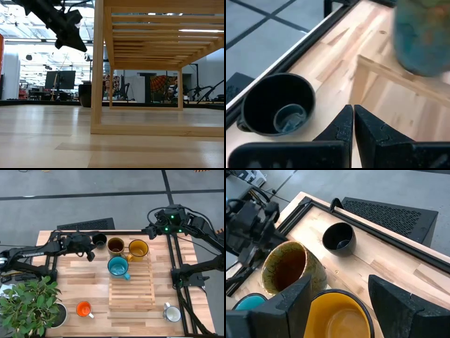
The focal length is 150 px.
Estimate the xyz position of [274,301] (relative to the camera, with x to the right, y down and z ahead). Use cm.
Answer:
(-2.8, 2.1, 6.4)

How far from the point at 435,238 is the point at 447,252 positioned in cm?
16.2

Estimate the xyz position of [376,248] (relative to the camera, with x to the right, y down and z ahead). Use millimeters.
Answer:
(130, -20, 527)

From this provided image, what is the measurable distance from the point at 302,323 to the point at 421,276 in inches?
17.20

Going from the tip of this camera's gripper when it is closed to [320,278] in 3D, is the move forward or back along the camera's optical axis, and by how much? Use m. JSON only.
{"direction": "forward", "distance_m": 0.156}

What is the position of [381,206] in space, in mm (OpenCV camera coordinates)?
(268, -300, 968)

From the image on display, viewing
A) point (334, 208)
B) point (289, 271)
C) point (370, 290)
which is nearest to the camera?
point (370, 290)

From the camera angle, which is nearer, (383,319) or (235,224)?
(383,319)

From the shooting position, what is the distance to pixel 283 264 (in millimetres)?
294

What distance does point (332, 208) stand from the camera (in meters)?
0.647

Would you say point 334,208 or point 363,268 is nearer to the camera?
point 363,268

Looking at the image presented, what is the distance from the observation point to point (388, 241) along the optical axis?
0.510 meters

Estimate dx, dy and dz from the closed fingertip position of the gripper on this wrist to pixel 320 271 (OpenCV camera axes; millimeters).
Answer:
(-34, 12, 160)

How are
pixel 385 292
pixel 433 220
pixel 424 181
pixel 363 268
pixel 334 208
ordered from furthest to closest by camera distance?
1. pixel 424 181
2. pixel 433 220
3. pixel 334 208
4. pixel 363 268
5. pixel 385 292

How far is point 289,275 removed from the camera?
30.3 cm

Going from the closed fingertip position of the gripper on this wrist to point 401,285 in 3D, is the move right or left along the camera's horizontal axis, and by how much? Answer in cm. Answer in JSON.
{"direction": "right", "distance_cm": 17.9}

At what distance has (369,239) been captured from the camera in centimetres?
55.3

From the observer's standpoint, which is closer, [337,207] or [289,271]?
[289,271]

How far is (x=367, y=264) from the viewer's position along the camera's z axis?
20.19 inches

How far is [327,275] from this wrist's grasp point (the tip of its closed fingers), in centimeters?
44.2

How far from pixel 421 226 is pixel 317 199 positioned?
21.68 inches

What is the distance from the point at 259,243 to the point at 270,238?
3.2 centimetres

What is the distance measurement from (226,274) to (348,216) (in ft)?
2.146

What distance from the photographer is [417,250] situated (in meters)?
0.461

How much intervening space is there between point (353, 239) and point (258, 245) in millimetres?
277

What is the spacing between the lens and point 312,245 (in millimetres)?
636

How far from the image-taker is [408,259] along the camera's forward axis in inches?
18.57
